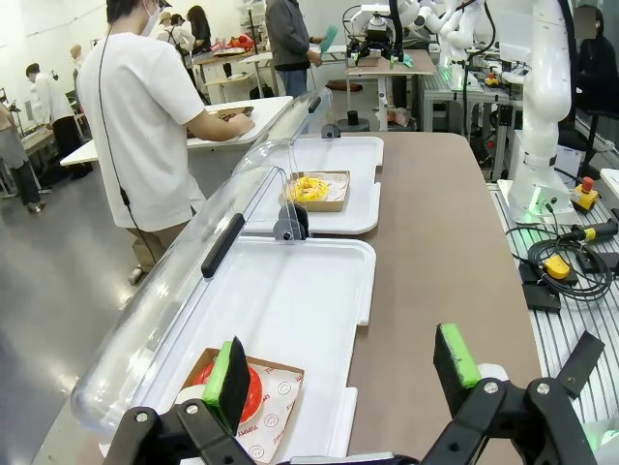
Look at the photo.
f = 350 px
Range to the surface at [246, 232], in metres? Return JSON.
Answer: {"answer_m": 0.674}
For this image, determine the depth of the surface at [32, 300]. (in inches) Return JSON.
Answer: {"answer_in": 76.8}
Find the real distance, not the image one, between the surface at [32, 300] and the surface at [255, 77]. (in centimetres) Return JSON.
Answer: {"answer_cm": 332.7}
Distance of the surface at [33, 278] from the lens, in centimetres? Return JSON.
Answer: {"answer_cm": 215.9}
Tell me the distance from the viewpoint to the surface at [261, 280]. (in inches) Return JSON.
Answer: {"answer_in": 22.7}
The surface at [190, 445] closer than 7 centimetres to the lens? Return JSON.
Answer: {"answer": false}
